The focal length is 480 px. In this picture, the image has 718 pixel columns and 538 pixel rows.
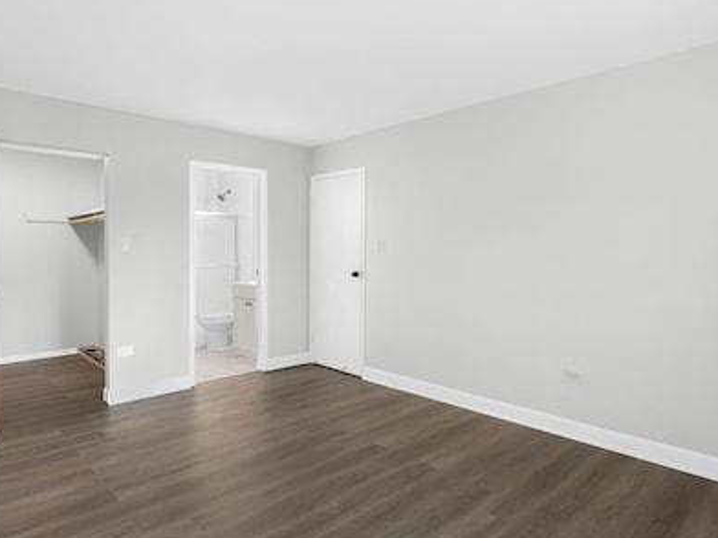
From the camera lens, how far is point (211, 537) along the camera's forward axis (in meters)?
2.31

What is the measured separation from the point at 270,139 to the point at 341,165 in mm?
836

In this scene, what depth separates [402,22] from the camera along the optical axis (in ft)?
8.27

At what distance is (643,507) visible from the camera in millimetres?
2615

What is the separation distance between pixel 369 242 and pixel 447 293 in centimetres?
109

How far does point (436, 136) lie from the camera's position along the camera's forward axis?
428 cm

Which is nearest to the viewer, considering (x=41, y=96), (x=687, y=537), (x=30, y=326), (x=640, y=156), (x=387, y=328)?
(x=687, y=537)

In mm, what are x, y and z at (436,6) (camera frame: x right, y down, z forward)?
(397, -1347, 2351)

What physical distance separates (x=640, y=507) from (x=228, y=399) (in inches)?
124

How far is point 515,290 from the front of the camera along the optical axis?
3.78 meters

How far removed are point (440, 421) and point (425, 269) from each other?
1.33m

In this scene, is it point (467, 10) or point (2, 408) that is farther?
point (2, 408)

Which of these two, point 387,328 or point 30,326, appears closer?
point 387,328

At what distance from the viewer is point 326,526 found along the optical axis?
2.41m

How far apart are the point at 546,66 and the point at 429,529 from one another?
288cm

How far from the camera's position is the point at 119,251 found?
4193mm

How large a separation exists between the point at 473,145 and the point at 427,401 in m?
2.28

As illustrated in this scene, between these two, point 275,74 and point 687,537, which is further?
point 275,74

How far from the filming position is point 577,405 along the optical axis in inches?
137

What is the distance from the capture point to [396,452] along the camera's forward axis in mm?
3262

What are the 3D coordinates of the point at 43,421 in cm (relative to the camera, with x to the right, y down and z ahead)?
(-244, 116, 376)

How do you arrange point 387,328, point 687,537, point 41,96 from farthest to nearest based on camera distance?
1. point 387,328
2. point 41,96
3. point 687,537

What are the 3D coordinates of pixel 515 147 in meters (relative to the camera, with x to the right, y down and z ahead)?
(1.24, -0.97, 3.73)
